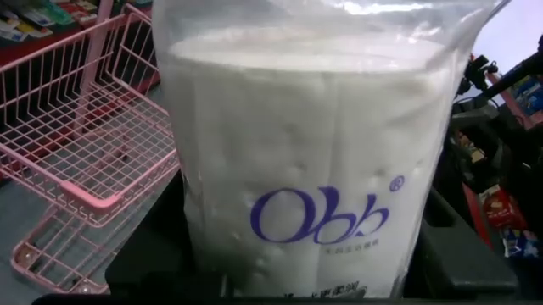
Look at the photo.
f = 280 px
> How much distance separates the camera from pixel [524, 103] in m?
1.493 metres
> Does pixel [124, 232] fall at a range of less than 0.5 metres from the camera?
no
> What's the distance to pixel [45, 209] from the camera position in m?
1.010 metres
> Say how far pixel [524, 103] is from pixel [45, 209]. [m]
2.291 metres
